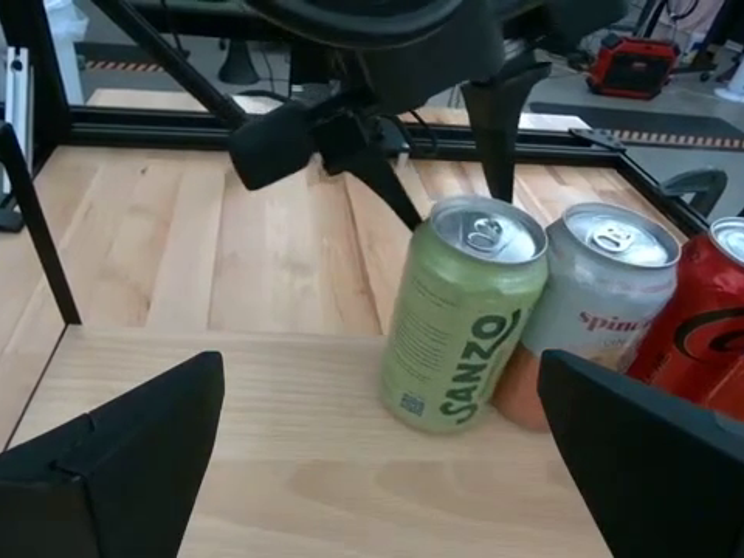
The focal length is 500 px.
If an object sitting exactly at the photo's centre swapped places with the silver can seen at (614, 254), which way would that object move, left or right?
Right
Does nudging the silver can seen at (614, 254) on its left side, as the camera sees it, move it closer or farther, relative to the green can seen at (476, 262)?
Farther
